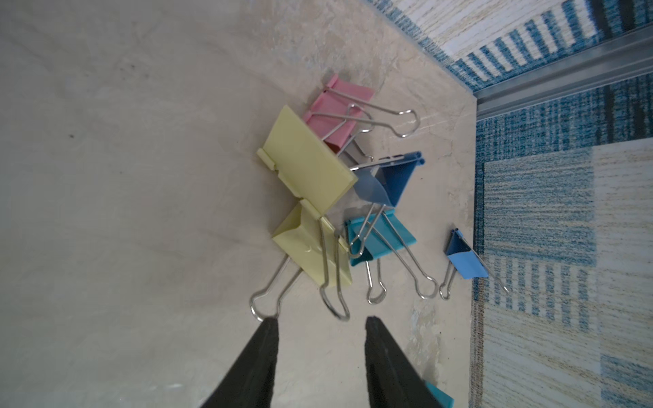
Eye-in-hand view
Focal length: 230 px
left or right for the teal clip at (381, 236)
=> Right
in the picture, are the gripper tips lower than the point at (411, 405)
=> No
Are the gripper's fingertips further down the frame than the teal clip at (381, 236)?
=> Yes
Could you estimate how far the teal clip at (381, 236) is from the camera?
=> Around 17.0 cm
